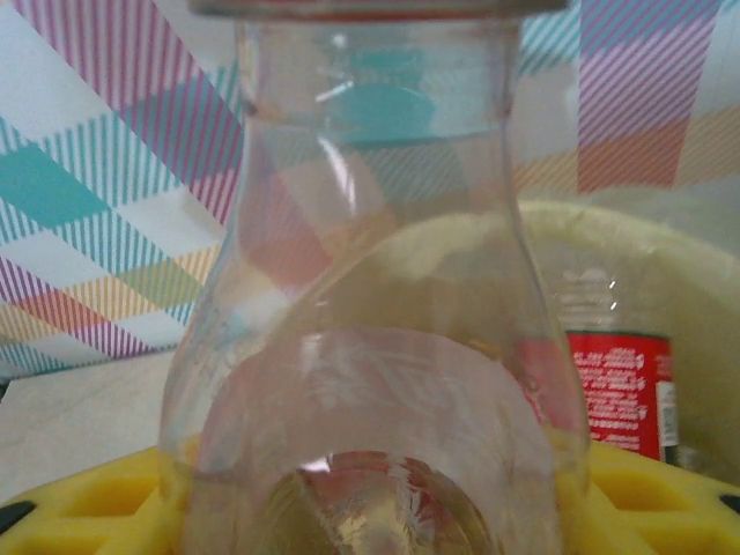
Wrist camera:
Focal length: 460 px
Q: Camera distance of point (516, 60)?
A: 32.9cm from the camera.
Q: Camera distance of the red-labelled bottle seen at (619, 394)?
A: 17.3cm from the camera.
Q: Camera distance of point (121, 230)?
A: 47.6cm from the camera.
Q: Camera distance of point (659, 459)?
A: 16.7cm from the camera.
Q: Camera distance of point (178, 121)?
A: 36.8cm from the camera.
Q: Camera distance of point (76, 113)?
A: 35.9cm from the camera.
